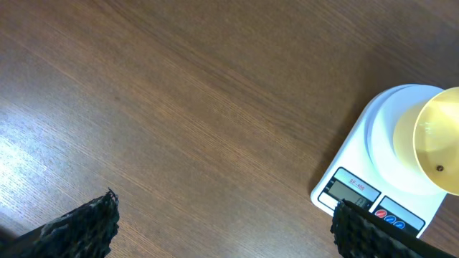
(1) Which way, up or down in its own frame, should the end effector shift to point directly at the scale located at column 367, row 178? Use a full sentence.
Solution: To aim directly at the scale located at column 367, row 178, the end effector must shift, in its own frame, down.
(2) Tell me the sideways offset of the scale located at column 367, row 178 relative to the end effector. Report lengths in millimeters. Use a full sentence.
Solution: The TCP must translate sideways to align with the scale located at column 367, row 178, by 183 mm to the right.
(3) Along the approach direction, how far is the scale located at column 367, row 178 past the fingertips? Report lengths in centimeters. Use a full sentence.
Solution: The along-axis distance from the fingertips to the scale located at column 367, row 178 works out to 17.7 cm.
